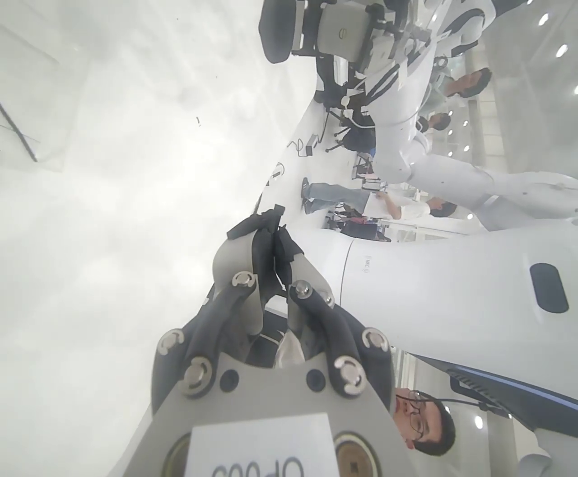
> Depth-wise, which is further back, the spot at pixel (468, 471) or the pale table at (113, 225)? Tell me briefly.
Probably the spot at pixel (468, 471).
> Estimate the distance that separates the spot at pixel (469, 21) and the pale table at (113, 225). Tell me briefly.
My estimate is 2.507 metres.
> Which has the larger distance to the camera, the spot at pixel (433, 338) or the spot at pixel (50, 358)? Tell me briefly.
The spot at pixel (433, 338) is more distant.
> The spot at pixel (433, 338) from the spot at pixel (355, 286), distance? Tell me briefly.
Around 0.135 metres, point to point.
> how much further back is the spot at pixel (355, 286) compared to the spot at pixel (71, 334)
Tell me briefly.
I'd say 0.178 metres.
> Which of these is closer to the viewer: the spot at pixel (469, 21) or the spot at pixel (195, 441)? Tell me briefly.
The spot at pixel (195, 441) is the nearer one.
